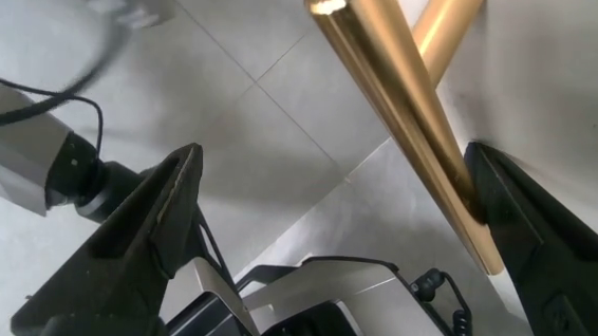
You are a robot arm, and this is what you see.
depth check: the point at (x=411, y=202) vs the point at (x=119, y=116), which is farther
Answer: The point at (x=411, y=202).
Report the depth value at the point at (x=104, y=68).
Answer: About 57.0 cm.
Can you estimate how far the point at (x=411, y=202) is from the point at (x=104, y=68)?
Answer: About 67.3 cm.
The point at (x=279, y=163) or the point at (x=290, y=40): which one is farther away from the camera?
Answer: The point at (x=279, y=163).
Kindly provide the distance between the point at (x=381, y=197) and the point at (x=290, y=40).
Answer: About 43.9 cm.
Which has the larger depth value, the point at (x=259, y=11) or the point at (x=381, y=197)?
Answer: The point at (x=381, y=197).
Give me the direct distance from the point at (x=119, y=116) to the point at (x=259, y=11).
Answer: About 31.2 cm.
